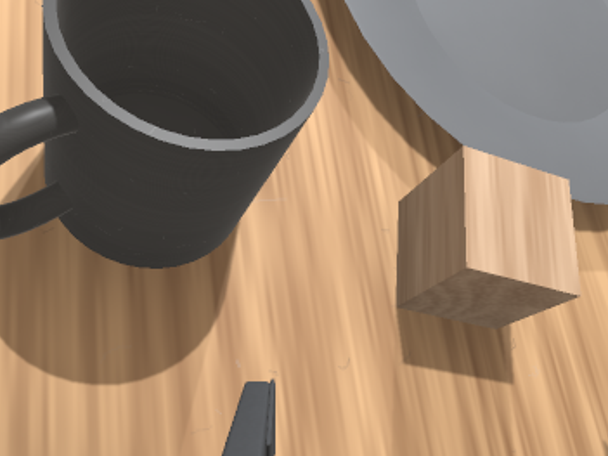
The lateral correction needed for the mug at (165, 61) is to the left.
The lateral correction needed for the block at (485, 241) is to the right.
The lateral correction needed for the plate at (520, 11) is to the right.
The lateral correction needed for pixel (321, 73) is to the left.
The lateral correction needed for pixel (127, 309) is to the left.
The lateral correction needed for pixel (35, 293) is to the left.
